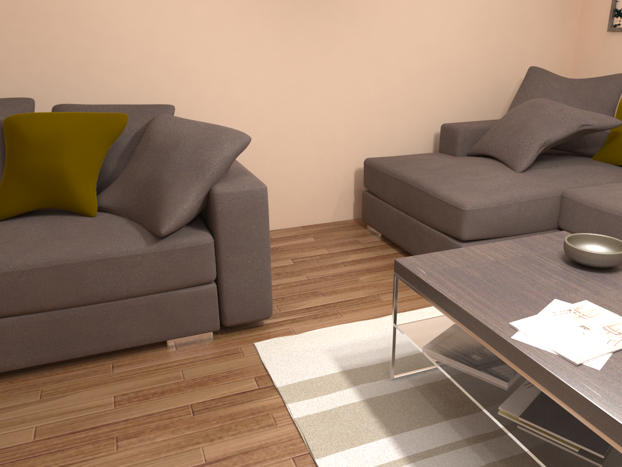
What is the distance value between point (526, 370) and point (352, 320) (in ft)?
4.53

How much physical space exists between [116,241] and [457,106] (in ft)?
10.0

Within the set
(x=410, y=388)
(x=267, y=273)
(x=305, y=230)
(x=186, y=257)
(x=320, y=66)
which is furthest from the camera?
(x=305, y=230)

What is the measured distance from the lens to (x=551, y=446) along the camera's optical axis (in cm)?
154

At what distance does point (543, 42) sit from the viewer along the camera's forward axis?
448 cm

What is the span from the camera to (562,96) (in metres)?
3.76

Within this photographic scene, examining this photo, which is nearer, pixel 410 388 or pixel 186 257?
pixel 410 388

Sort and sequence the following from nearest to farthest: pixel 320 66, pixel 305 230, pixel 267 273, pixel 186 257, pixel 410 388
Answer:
pixel 410 388
pixel 186 257
pixel 267 273
pixel 320 66
pixel 305 230

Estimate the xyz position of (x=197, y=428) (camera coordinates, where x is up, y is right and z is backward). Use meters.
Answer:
(-0.74, -0.43, -2.04)

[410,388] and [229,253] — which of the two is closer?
[410,388]

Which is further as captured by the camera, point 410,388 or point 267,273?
point 267,273

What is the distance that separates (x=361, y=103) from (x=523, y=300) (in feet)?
8.59

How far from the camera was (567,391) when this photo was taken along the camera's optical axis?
1.35m

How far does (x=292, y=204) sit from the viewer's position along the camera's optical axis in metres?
4.13

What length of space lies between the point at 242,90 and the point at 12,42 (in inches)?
55.3

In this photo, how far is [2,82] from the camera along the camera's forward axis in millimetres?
3211

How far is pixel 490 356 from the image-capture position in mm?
1956

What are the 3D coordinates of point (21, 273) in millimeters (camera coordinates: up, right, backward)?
(-165, -1181, -2197)

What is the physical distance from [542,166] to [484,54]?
132 centimetres

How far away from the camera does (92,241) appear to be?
2349 mm

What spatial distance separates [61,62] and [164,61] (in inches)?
24.3

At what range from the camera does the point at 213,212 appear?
2.44 meters

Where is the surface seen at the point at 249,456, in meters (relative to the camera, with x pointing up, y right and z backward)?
(-0.78, -0.22, -1.89)
